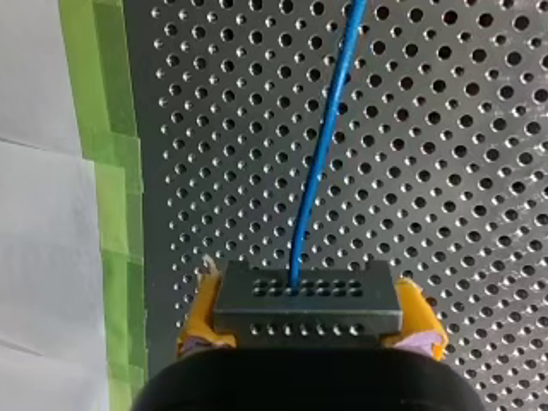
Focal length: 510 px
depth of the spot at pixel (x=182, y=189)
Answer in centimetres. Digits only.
41.1
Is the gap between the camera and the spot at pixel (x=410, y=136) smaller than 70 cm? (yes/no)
Yes.
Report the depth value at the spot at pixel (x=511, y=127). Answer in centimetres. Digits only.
32.0
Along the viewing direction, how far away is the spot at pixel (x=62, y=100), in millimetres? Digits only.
407
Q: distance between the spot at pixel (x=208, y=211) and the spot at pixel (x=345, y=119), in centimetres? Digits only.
13.3
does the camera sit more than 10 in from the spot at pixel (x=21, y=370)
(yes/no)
Yes.
